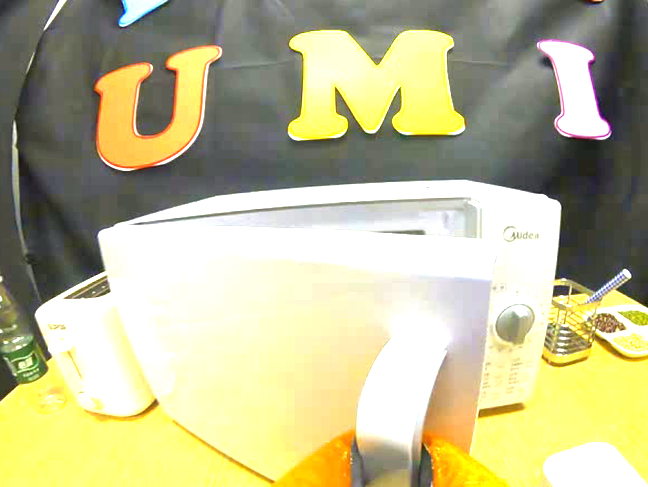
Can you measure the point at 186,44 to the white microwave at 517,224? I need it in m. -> approx 0.753 metres
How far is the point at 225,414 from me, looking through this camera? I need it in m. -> Looks like 0.213 metres.
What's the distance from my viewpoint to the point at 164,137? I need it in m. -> Its depth is about 0.636 metres.
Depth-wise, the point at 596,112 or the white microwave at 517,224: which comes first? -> The white microwave at 517,224 is nearer.
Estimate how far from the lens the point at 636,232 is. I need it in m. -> It's roughly 0.587 metres from the lens.
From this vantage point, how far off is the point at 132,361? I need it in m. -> 0.339 metres, roughly.
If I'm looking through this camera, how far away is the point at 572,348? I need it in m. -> Depth: 0.357 metres.
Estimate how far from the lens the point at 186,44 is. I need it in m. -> Estimated at 0.609 metres.
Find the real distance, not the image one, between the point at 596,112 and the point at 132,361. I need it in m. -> The distance is about 0.968 metres.
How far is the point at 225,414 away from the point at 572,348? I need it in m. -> About 0.418 metres.
